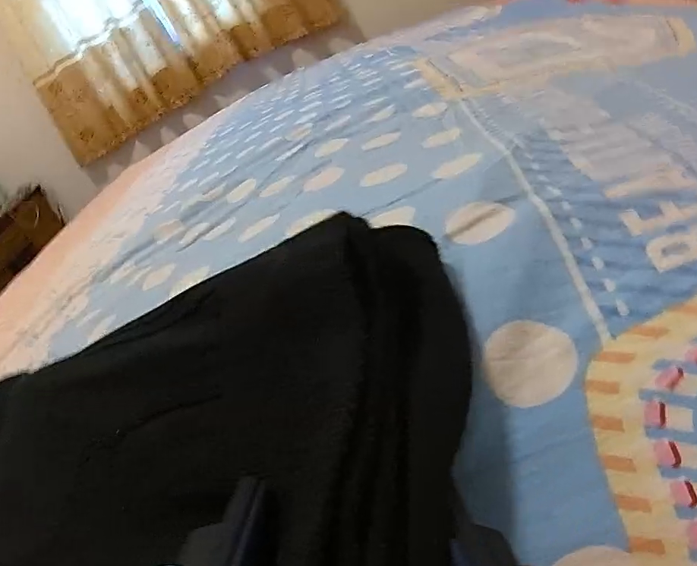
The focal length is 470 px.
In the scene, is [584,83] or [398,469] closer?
[398,469]

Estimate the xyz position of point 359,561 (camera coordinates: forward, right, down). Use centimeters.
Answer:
(9.0, 0.3, 6.1)

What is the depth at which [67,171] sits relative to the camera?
87.78 inches

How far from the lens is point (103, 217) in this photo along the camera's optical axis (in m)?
0.79

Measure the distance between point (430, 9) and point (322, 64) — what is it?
3.793 ft

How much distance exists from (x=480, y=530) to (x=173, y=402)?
11.1 centimetres

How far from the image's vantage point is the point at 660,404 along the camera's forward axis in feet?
0.34

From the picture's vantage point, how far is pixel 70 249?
722 mm

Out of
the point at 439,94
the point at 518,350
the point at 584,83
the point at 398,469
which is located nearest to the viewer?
the point at 398,469

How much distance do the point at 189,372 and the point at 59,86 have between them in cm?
253.3

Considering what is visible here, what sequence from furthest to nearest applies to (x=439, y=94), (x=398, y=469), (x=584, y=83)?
(x=439, y=94) > (x=584, y=83) > (x=398, y=469)

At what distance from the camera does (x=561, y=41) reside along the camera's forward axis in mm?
440

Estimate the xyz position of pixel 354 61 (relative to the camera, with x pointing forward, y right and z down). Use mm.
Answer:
(913, 15, -473)

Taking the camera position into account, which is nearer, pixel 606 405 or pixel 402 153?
pixel 606 405

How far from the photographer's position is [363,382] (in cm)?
12.2

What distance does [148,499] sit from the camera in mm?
129

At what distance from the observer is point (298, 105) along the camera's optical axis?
2.232ft

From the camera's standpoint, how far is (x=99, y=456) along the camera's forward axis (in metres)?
0.15

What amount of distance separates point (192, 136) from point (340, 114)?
0.77m

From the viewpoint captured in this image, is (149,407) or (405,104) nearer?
(149,407)

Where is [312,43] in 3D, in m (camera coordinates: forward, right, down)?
(2.035, -0.164, -1.159)

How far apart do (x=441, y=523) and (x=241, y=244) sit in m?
0.24
